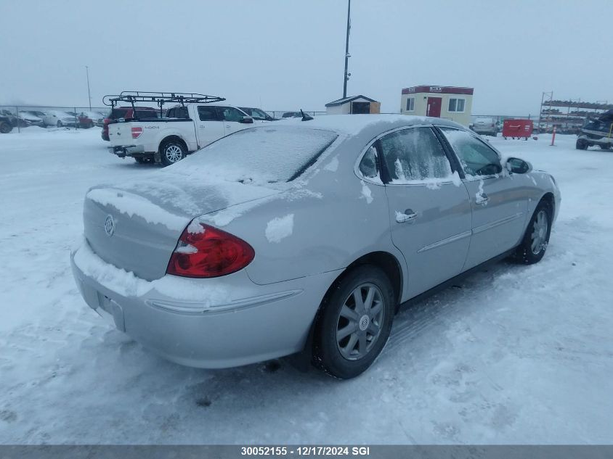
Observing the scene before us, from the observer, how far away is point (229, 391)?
2.62 meters

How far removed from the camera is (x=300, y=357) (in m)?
2.48

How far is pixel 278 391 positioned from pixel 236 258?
1.01m

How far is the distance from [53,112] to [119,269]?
4155 centimetres

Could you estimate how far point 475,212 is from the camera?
3.46 metres

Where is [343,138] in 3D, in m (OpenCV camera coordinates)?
(0.23, -0.58, 2.79)

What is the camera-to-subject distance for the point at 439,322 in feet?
11.2

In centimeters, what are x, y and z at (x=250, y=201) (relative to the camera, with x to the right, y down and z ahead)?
(-29, -14, 227)

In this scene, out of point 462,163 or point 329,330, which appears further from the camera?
point 462,163

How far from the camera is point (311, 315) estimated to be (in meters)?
2.37

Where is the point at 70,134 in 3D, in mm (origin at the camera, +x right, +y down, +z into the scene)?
(-14044, -5670, 25926)

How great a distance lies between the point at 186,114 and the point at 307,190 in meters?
10.8

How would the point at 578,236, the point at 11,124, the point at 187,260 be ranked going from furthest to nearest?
1. the point at 11,124
2. the point at 578,236
3. the point at 187,260

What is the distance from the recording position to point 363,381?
271 centimetres

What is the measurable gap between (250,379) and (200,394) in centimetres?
32

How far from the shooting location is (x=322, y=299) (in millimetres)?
2441

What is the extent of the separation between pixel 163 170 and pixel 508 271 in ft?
11.5

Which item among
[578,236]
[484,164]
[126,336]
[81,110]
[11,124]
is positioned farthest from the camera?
[81,110]

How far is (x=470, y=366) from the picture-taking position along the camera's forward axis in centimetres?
283

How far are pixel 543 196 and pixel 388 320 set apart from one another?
110 inches

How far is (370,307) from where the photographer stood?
2.75 meters

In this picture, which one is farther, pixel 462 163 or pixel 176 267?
pixel 462 163

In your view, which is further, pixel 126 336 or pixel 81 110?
pixel 81 110
